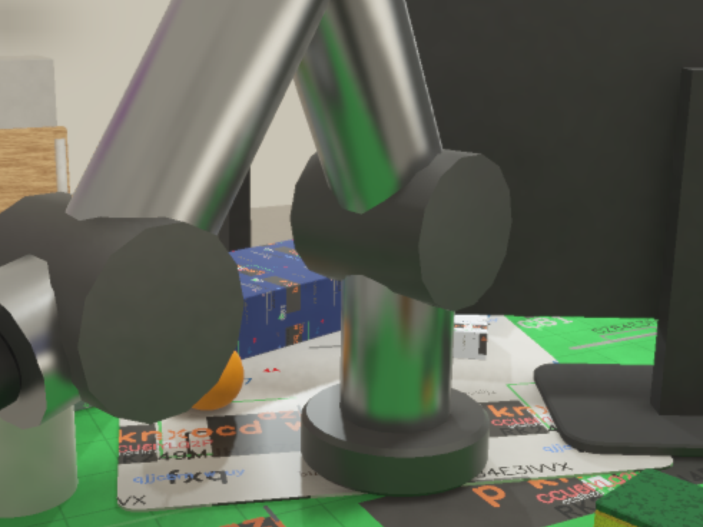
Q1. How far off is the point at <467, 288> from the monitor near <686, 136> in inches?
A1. 8.4 in.

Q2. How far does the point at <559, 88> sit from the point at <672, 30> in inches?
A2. 3.6 in.

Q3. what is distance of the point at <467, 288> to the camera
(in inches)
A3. 25.9 in.

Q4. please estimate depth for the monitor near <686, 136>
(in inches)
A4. 28.7 in.

